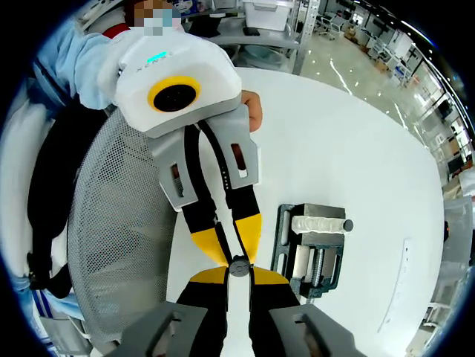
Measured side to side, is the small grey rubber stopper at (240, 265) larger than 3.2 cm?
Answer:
no
